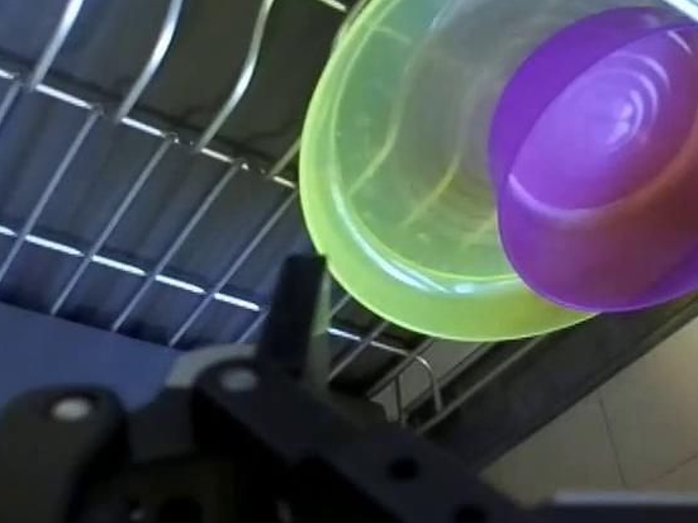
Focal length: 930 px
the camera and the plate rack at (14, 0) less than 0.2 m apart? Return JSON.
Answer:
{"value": false}
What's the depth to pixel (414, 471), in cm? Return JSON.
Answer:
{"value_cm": 9.2}
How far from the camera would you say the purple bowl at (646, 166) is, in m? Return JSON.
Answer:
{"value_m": 0.373}
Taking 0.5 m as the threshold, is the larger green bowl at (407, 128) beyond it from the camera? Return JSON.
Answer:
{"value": false}
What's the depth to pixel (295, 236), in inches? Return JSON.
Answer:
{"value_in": 16.9}
